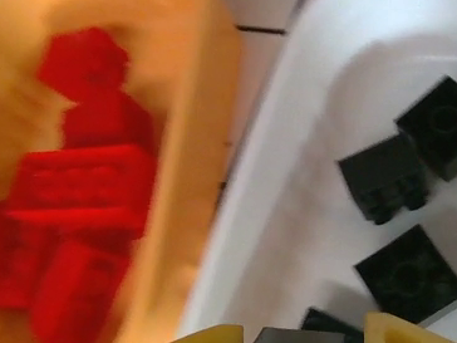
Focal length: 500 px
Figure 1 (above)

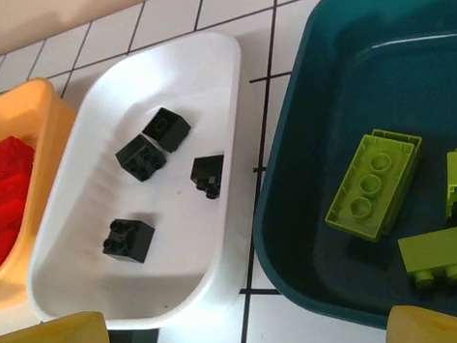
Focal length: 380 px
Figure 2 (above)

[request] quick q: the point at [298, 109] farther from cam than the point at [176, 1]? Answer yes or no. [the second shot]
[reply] no
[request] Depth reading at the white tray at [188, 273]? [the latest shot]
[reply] It's roughly 29.4 cm from the lens.
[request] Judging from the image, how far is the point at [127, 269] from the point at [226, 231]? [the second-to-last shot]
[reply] I'd say 10.5 cm.
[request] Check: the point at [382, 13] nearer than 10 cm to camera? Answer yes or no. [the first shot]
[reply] no
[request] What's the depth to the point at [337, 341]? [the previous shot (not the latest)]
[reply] Approximately 8.3 cm.
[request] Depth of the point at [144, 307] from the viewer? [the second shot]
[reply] 29.6 cm or so.
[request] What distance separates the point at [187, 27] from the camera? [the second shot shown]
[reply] Maybe 46.5 cm.
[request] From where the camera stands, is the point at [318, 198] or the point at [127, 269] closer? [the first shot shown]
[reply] The point at [318, 198] is in front.
